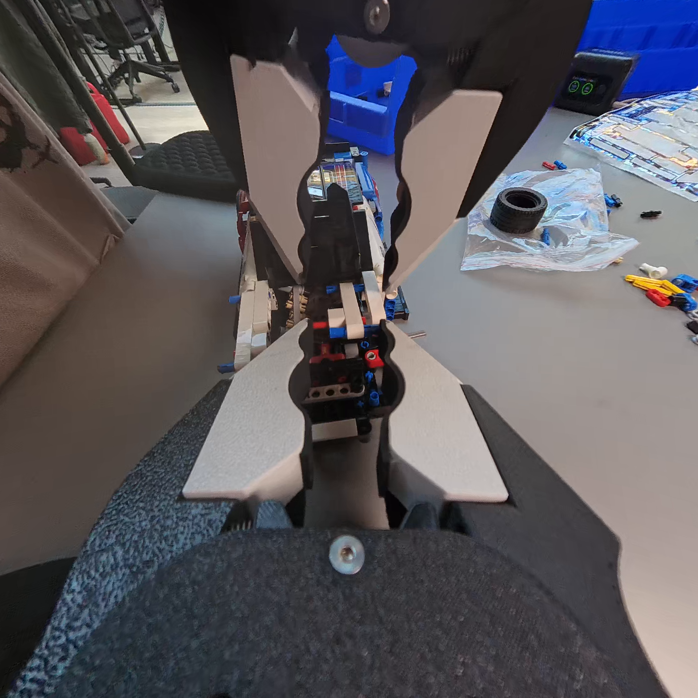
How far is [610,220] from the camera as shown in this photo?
281mm

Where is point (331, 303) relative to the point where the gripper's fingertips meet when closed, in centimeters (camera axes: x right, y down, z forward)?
(-1.0, -1.1, 0.9)

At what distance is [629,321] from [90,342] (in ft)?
1.289

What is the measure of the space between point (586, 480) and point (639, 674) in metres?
0.141

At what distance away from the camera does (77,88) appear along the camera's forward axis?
1.781ft

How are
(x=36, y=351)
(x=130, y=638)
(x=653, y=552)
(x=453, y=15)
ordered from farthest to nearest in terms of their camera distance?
(x=36, y=351)
(x=653, y=552)
(x=453, y=15)
(x=130, y=638)

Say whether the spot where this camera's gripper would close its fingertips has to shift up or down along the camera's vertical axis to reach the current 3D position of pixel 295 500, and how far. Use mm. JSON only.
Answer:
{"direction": "down", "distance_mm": 93}

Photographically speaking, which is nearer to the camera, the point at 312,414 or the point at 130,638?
the point at 130,638

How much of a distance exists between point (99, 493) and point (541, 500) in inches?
8.00

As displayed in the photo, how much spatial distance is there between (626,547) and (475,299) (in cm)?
16.3

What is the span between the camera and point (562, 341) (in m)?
0.203

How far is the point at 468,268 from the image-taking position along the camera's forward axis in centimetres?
24.7

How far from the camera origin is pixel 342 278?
0.164 meters

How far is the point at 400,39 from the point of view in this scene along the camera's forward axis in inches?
2.77

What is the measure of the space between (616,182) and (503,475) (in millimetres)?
416

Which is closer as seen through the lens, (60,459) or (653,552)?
(653,552)

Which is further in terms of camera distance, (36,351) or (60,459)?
(36,351)

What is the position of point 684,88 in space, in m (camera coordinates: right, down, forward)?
(0.532, -0.414, 0.465)

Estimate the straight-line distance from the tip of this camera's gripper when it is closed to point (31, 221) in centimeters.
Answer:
23.8

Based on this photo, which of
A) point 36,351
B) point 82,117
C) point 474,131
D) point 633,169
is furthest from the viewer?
point 82,117

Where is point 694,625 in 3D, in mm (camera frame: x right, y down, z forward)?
(142, 114, 120)

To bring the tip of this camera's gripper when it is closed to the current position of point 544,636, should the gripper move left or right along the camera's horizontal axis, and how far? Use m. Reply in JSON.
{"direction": "right", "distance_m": 0.028}

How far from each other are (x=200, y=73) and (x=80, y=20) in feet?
12.473

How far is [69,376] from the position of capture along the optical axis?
0.653ft

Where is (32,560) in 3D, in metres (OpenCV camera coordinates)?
(-0.151, 0.101, 0.140)

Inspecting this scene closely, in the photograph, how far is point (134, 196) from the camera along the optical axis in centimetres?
44.7

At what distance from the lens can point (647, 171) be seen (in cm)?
31.8
